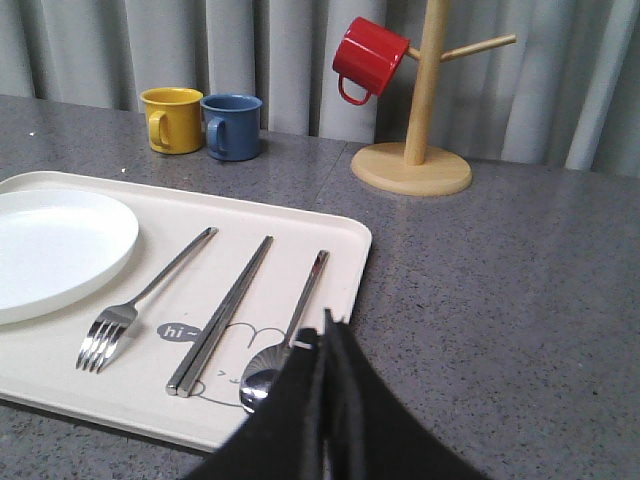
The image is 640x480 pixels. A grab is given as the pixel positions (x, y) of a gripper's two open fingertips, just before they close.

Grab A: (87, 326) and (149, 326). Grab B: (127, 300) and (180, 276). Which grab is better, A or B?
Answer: A

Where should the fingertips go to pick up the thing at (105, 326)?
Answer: [[138, 283], [171, 291]]

